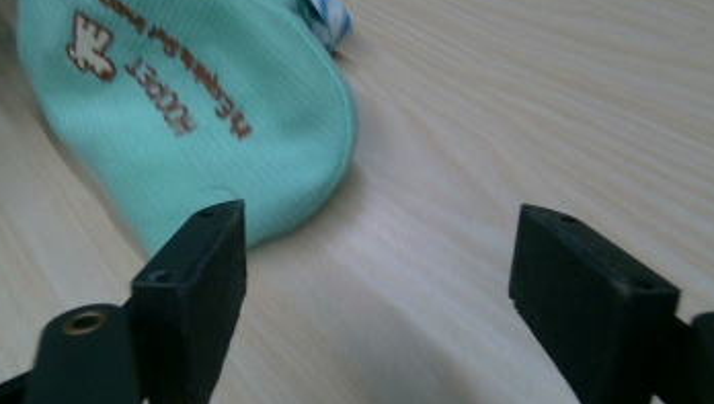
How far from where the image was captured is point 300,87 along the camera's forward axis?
0.157 meters

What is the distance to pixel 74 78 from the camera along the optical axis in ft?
0.562

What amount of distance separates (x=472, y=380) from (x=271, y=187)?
8.9 centimetres

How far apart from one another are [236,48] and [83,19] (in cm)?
6.2

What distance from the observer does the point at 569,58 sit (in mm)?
208

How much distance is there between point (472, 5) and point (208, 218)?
20.2 centimetres

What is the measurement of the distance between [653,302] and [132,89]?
0.174 meters

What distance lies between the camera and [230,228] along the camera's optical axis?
0.086 metres

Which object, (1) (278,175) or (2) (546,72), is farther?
(2) (546,72)

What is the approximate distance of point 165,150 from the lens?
0.161 m

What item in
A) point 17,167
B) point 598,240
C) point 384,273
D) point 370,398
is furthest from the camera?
point 17,167

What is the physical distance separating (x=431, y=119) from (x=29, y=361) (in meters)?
0.173

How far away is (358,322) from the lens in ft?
0.476

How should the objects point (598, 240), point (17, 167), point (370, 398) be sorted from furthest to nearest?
point (17, 167) > point (370, 398) > point (598, 240)

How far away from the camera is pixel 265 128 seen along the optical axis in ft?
0.528

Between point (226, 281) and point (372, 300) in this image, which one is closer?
point (226, 281)

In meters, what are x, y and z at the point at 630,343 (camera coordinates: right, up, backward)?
(0.041, -0.021, -0.069)

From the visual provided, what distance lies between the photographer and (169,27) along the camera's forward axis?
0.160 metres

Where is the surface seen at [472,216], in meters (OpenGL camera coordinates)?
(0.042, -0.005, -0.165)

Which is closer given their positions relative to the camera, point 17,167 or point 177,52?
point 177,52

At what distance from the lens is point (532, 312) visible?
9.4 centimetres

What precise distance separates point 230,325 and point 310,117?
0.090m

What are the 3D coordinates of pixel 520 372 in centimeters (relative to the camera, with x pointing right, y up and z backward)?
(4.8, -5.1, -13.5)
